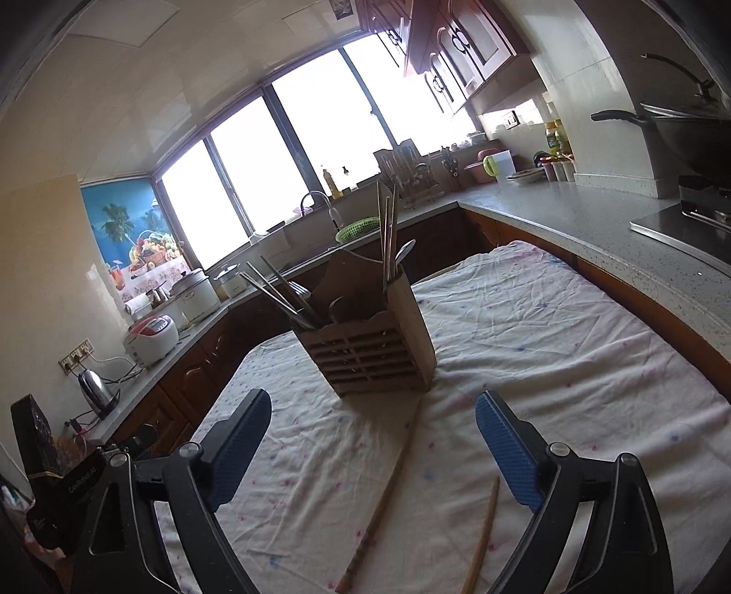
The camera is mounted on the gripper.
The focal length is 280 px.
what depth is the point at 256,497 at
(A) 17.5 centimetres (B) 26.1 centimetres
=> B
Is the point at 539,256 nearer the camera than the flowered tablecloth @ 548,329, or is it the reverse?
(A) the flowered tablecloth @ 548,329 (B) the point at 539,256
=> A
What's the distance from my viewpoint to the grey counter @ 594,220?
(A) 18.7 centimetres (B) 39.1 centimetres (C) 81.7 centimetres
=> B
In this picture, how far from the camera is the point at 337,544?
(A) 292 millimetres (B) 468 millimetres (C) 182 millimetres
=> C
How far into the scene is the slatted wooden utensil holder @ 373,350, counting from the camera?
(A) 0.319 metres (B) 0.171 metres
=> A
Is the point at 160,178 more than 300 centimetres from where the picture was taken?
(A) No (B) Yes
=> A
